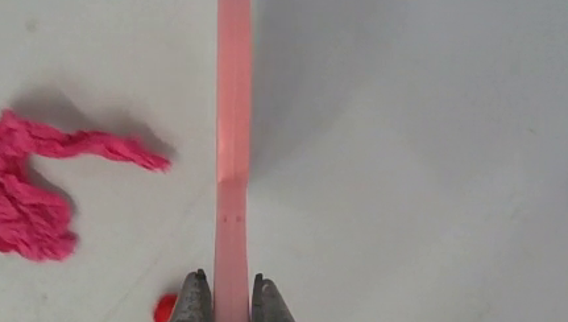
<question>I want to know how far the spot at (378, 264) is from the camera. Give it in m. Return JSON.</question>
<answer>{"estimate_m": 0.340}</answer>
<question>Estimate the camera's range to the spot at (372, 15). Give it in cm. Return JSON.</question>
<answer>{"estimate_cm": 30.9}</answer>
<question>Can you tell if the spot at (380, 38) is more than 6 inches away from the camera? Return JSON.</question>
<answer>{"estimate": true}</answer>
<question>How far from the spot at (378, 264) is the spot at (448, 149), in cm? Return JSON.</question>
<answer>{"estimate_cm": 7.8}</answer>
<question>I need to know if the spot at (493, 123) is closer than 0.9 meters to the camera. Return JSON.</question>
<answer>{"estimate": true}</answer>
